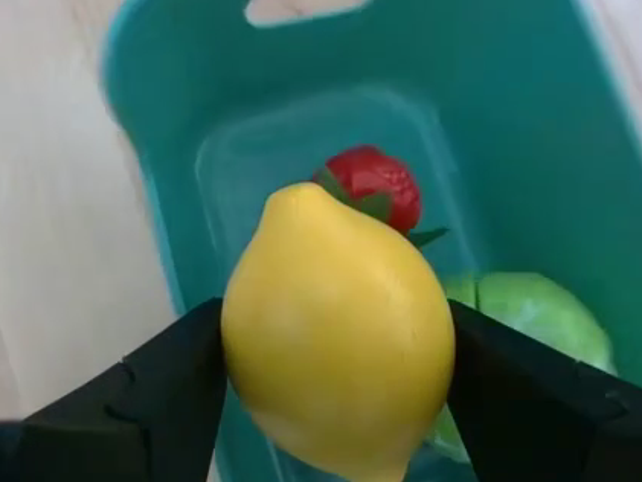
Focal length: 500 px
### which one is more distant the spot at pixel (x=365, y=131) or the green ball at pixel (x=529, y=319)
The spot at pixel (x=365, y=131).

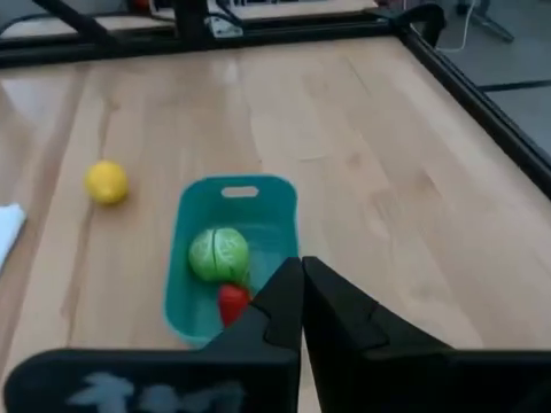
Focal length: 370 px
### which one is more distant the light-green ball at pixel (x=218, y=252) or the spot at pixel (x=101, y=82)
The spot at pixel (x=101, y=82).

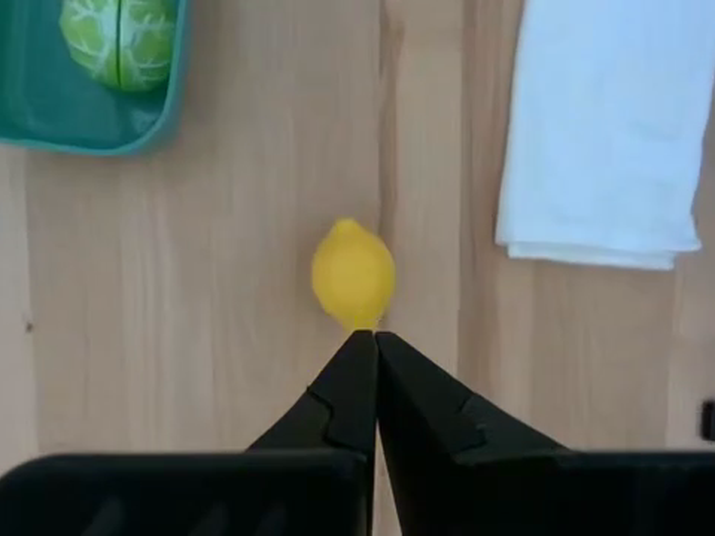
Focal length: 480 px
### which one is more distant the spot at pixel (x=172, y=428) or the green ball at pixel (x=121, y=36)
The spot at pixel (x=172, y=428).

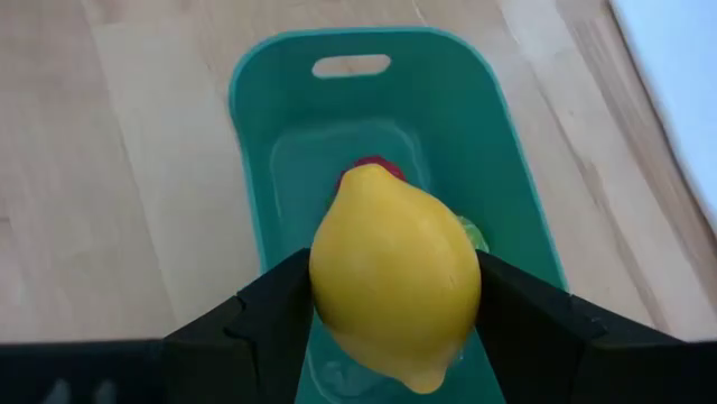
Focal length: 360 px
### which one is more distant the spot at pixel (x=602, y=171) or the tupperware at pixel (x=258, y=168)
The spot at pixel (x=602, y=171).

